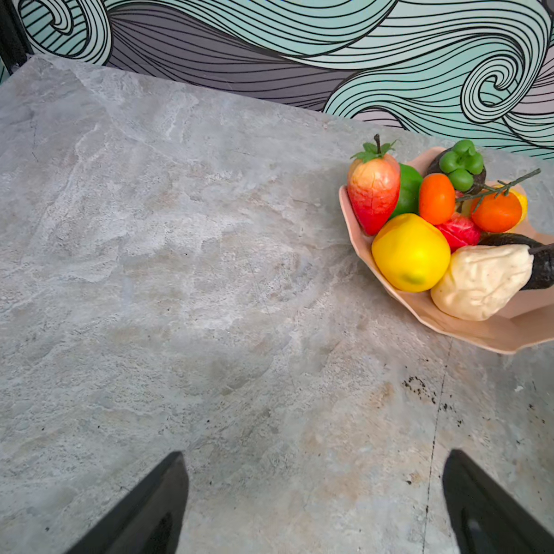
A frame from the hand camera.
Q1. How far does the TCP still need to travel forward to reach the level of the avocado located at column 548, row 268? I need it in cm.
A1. Roughly 20.4 cm ahead of the tips.

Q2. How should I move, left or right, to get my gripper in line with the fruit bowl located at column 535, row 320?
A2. Should be right.

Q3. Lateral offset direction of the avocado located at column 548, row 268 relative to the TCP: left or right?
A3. Right!

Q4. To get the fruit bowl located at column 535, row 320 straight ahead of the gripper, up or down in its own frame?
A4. Go down.

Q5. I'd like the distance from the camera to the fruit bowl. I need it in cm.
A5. Estimated at 29.2 cm.

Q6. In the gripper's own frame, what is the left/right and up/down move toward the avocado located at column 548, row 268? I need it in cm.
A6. Move the gripper 22.2 cm right and 3.0 cm down.

